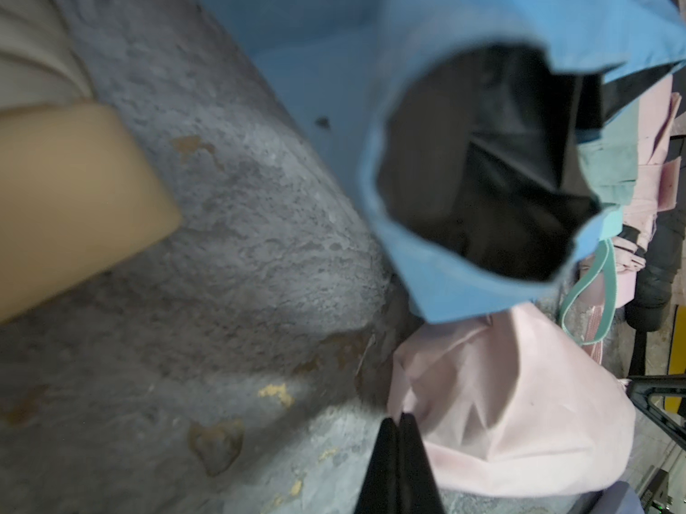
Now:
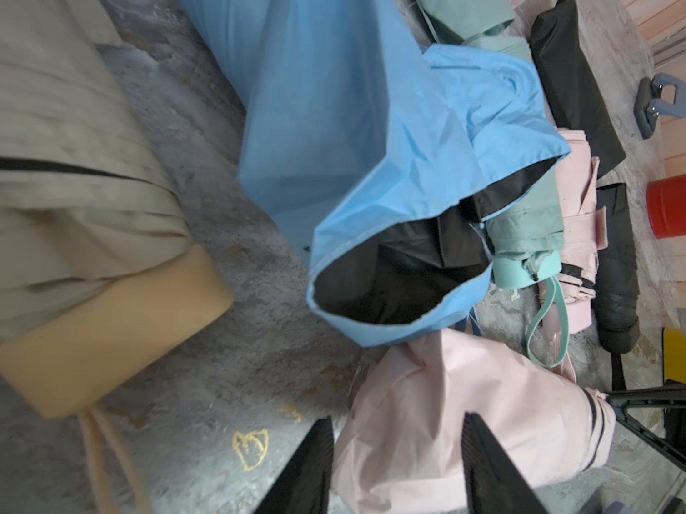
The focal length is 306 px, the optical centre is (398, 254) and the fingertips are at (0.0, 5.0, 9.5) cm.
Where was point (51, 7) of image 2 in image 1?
out of view
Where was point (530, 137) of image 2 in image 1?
[648, 25]
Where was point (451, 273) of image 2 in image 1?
[554, 207]
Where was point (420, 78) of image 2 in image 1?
out of view
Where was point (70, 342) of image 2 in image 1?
out of view
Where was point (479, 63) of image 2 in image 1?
out of view
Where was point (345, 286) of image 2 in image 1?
[425, 186]
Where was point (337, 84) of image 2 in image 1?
out of view
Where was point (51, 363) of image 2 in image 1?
out of view
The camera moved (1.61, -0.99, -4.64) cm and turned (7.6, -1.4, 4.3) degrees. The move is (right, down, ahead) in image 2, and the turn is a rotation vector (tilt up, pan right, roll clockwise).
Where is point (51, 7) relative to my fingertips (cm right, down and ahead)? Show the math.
In image 1: out of view, so can't triangulate
Depth ≈ 7.9 cm
Right of the camera ≈ -8.9 cm
Down from the camera ≈ -6.0 cm
From the fingertips = (right, down, depth) - fingertips = (-8.9, -6.0, 7.9) - (0.0, 5.0, 9.5) = (-8.9, -11.0, -1.6) cm
Is that point where the fingertips would close? no
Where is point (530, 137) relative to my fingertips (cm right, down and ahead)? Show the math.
In image 1: (648, 25)
Lens distortion: small
Corrected for the turn = (648, 25) rotated by (-7.6, 1.4, -4.3) degrees = (623, 63)
Shift in x = 623 - 530 = 93 px
Pixels from centre = 623 - 398 = 225 px
Depth = (focal length * move right - pixels from centre * move ahead) / shift = (306 * 1.61 - 225 * (-4.64)) / 93 = (492.66 - (-1044)) / 93 = 1536.66 / 93 = 16.5 cm
Right of the camera ≈ 7.2 cm
Down from the camera ≈ -5.9 cm
From the fingertips = (right, down, depth) - fingertips = (7.2, -5.9, 16.5) - (0.0, 5.0, 9.5) = (7.2, -10.9, 7.0) cm
Is that point where the fingertips would close? no
